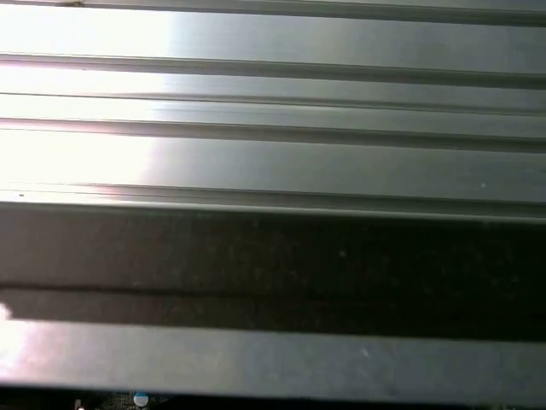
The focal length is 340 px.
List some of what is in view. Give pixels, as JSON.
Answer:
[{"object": "dark band", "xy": [273, 266]}]

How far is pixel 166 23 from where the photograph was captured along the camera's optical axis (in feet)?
0.696

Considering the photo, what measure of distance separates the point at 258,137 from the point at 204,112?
0.038 meters

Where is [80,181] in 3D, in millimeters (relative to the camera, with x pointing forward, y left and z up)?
(220, 125, 19)

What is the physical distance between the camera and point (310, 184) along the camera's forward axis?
8.67 inches

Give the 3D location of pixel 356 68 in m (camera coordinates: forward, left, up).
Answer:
(0.213, -0.054, 0.089)

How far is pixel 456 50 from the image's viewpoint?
0.211m

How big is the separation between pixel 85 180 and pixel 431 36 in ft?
0.789

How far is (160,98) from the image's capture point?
0.706ft

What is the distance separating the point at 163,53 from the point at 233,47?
4.5 centimetres

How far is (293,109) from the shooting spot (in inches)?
8.51

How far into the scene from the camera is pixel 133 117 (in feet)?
0.712

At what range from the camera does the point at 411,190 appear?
0.715 feet

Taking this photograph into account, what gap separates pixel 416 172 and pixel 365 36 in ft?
0.301

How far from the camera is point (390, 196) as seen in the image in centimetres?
21.8
